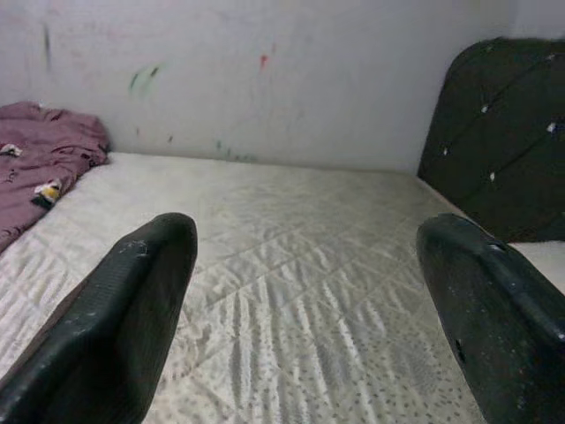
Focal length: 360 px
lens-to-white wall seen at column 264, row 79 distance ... 51.0 in
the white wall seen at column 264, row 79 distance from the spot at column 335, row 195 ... 19.7 in
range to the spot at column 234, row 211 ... 40.1 in
